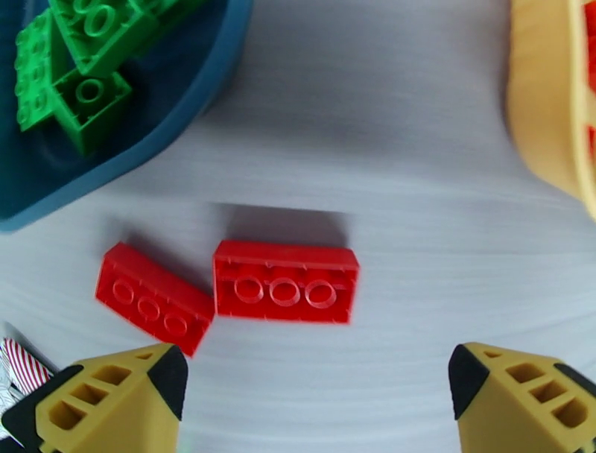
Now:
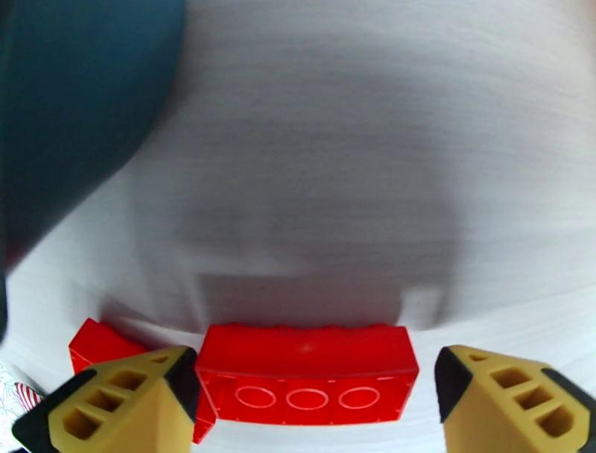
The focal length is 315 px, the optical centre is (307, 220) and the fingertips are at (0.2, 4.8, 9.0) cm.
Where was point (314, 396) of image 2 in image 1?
[289, 290]
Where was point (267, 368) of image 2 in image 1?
[261, 256]
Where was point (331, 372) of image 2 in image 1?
[302, 261]
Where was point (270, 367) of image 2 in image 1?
[262, 255]
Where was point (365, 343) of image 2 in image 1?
[323, 253]
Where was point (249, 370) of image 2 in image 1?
[249, 255]
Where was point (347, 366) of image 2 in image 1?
[313, 260]
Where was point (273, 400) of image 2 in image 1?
[260, 293]
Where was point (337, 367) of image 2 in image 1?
[306, 259]
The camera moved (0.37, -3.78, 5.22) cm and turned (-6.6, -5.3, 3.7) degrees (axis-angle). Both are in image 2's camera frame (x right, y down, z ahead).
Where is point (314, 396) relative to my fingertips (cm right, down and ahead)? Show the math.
Same point in image 1: (289, 290)
Lens distortion: too large to triangulate
Depth: about 8.2 cm
Right of the camera: about 0.2 cm
Down from the camera: about 5.2 cm
From the fingertips = (right, down, depth) - fingertips = (0.2, 5.2, 8.2) - (0.2, 4.8, 9.0) = (0.0, 0.4, -0.8) cm
Would closing now pinch that exact spot? yes
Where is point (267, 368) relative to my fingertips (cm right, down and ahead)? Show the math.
Same point in image 1: (261, 256)
Lens distortion: too large to triangulate
Depth: about 7.7 cm
Right of the camera: about -1.1 cm
Down from the camera: about 4.0 cm
From the fingertips = (right, down, depth) - fingertips = (-1.1, 4.0, 7.7) - (0.2, 4.8, 9.0) = (-1.3, -0.8, -1.3) cm
Would closing now pinch that exact spot? maybe
